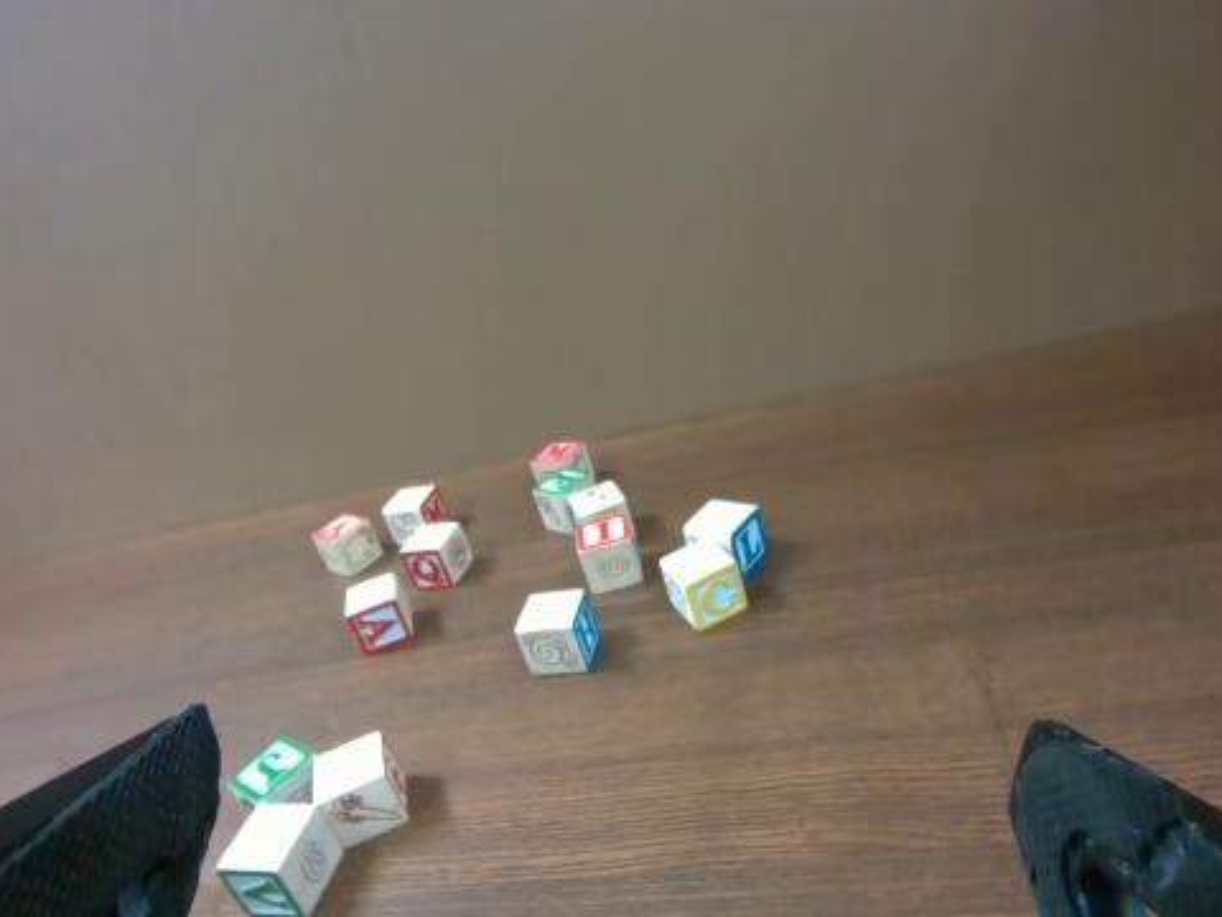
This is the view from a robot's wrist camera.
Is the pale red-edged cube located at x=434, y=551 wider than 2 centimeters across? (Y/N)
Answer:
Y
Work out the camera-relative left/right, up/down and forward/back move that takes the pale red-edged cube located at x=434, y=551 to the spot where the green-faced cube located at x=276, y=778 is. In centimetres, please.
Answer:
left by 3.4, down by 7.9, back by 15.2
